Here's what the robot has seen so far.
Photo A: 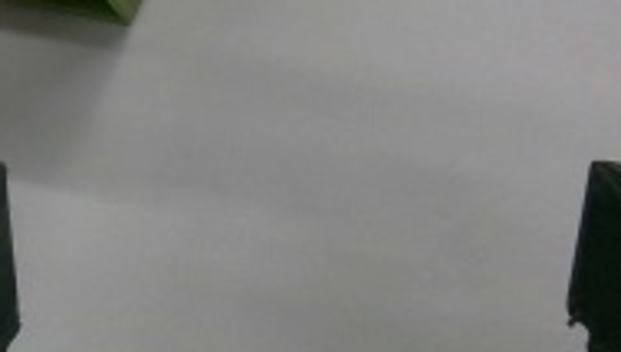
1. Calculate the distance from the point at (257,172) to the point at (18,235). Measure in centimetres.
6.1 cm
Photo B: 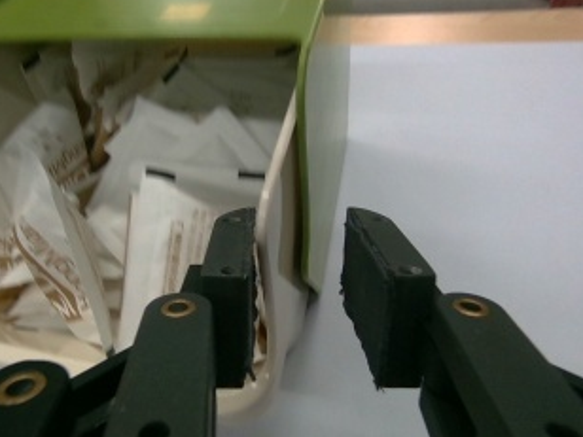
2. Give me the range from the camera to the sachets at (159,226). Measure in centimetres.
13.2 cm
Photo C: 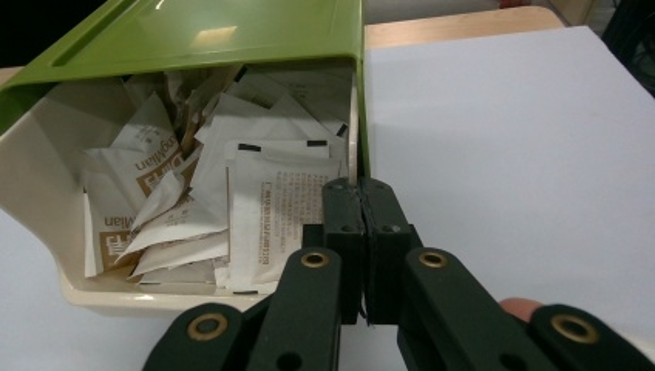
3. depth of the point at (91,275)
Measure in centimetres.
14.4 cm
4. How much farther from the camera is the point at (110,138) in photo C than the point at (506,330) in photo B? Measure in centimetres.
10.0 cm
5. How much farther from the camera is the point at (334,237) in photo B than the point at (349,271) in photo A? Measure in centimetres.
5.2 cm
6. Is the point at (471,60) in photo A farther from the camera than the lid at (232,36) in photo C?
yes
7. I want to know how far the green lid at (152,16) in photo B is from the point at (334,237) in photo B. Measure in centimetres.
13.9 cm
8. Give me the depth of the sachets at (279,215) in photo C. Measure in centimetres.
13.3 cm
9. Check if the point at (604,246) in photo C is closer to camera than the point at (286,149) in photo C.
no
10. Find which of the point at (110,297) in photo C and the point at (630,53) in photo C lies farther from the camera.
the point at (630,53) in photo C
